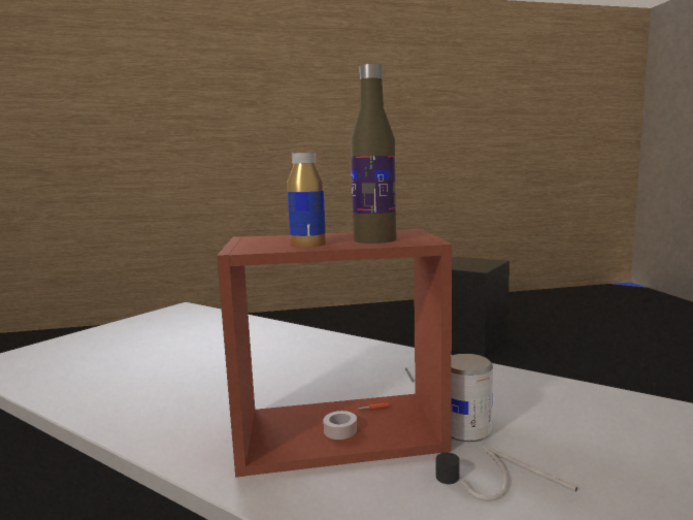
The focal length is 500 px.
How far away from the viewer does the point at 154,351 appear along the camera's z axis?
116.1 centimetres

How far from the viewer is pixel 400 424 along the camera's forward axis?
0.757m

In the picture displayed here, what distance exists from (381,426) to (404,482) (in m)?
0.120

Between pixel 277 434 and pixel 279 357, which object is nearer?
pixel 277 434

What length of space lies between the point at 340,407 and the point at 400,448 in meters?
0.155

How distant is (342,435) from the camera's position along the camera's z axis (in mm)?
725

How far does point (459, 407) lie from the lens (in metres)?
0.714

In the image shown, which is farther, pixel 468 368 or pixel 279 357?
pixel 279 357

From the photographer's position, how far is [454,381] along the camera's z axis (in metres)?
0.712

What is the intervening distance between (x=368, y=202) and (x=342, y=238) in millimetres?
83

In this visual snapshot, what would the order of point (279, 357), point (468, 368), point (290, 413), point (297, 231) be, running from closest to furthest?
point (297, 231), point (468, 368), point (290, 413), point (279, 357)

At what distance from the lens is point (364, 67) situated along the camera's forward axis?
651 millimetres

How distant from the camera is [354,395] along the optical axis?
89.1cm

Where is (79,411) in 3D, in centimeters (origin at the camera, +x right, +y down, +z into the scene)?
(-44.9, 25.5, 89.1)

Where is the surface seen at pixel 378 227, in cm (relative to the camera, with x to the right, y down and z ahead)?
(4.4, -4.3, 67.2)

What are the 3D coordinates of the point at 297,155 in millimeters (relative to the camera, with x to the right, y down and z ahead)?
(-62, -134, 650)

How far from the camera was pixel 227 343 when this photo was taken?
0.642m

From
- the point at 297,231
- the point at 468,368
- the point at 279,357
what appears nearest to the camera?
the point at 297,231

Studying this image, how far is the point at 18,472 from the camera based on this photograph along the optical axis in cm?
213.8

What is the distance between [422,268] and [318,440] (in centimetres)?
29.1

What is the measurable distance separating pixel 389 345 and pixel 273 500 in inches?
21.60

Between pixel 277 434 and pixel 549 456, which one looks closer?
pixel 549 456

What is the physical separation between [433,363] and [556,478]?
213mm
